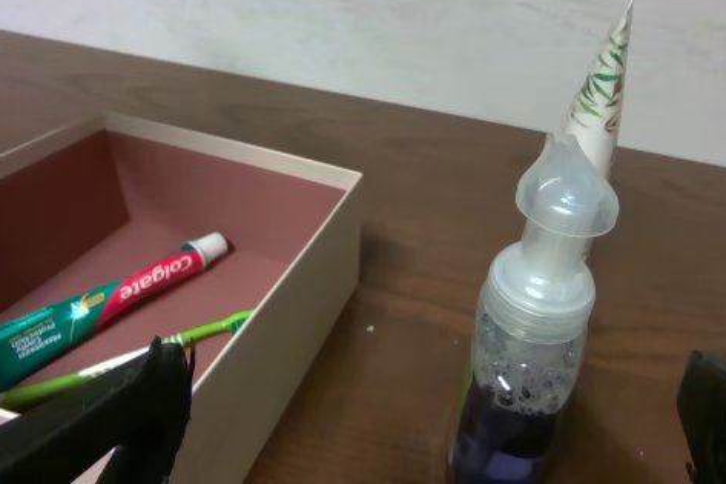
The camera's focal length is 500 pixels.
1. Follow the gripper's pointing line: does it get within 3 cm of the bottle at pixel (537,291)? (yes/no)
No
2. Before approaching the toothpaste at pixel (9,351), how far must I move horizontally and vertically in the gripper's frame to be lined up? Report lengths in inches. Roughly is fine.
The in-plane displacement from the gripper axis to the toothpaste at pixel (9,351) amounts to 9 in to the left and 4 in down.
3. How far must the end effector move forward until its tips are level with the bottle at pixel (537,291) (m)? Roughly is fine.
The approach depth from the fingertips to the bottle at pixel (537,291) is about 0.07 m.
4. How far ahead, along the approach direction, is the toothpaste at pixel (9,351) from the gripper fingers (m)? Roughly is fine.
The forward offset of the toothpaste at pixel (9,351) from the gripper's fingertips along the gripper's axis is 0.13 m.
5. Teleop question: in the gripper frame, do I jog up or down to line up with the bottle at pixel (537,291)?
In the gripper's frame, pointing straight at the bottle at pixel (537,291) requires the gripper to move down.
